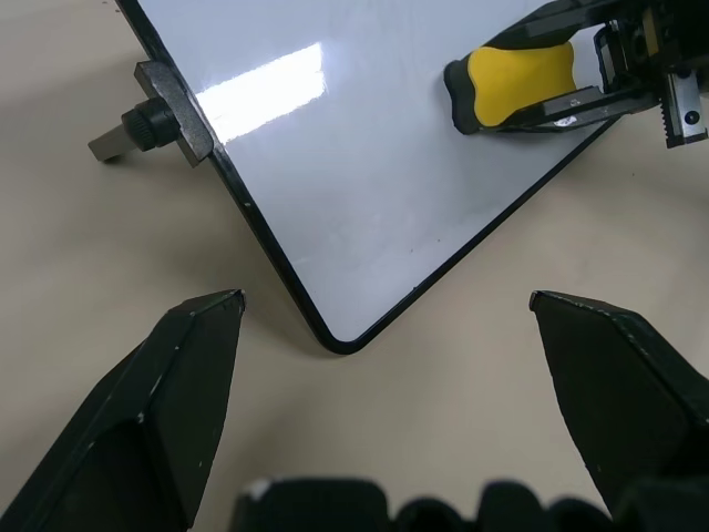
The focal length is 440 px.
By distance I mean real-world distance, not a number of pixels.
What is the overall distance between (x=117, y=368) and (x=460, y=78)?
0.157 metres

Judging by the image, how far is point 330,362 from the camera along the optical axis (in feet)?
0.470

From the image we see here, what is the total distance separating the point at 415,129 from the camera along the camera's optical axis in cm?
15.6

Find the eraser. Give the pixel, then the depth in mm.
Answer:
[513, 87], 177 mm

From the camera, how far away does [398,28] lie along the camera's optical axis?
0.503 feet

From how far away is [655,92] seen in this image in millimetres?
182

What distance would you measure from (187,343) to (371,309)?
0.076m

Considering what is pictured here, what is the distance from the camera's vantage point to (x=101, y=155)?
16.0 centimetres

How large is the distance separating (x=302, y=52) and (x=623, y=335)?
113 millimetres

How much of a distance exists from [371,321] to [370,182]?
0.148ft

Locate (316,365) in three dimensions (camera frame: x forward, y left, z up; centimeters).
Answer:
(14.2, 1.2, -3.2)

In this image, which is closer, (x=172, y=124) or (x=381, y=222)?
(x=172, y=124)

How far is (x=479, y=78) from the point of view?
17.1 cm

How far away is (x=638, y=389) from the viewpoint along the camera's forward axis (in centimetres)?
6.7

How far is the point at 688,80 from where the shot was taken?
17.4 cm

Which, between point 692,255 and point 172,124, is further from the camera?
point 692,255

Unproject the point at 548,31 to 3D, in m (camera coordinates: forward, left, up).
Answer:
(0.177, -0.080, 0.097)
